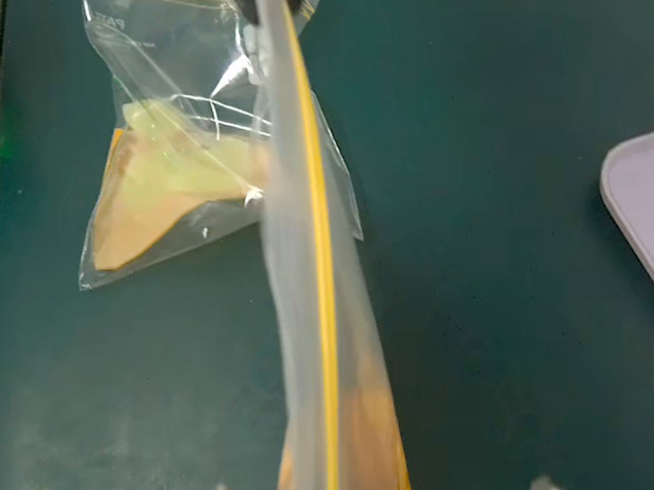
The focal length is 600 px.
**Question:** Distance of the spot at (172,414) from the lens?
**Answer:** 31.5 cm.

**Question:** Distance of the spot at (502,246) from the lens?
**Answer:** 35.4 cm.

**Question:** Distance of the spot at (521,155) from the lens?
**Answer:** 38.7 cm.

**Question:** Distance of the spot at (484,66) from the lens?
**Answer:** 42.8 cm.

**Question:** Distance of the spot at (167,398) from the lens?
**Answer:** 32.0 cm.

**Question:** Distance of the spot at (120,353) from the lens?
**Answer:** 33.3 cm.

